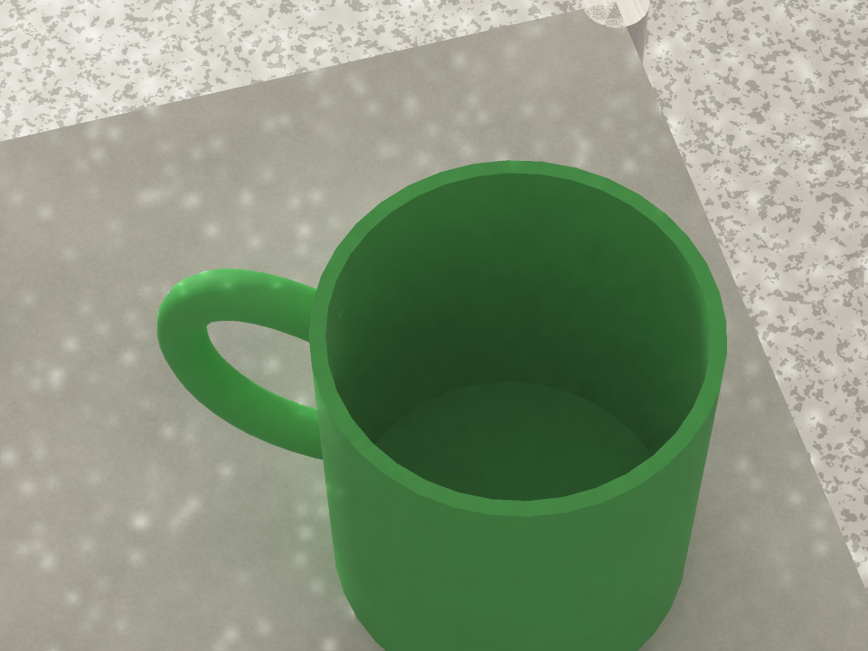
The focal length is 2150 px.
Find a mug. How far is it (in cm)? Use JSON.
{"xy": [490, 396], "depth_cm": 46.9}
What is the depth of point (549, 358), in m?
0.460
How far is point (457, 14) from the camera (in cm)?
136.7
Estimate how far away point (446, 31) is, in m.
1.360
